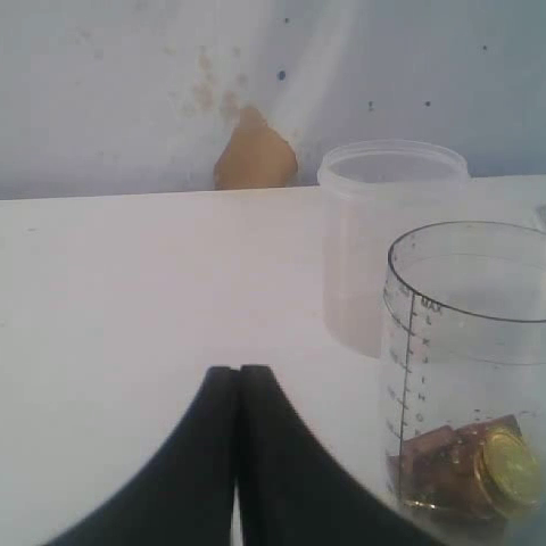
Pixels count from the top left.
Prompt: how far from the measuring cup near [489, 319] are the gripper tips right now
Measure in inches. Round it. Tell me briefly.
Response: Around 5 inches to the measuring cup near [489, 319].

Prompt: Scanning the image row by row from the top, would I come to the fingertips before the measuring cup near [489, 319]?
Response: No.

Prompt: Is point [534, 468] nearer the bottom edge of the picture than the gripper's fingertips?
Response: Yes.

